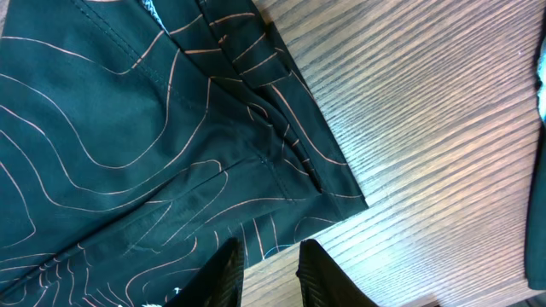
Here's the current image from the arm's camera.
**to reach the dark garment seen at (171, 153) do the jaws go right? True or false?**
false

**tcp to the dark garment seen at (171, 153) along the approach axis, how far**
Looks like 6.6 cm.

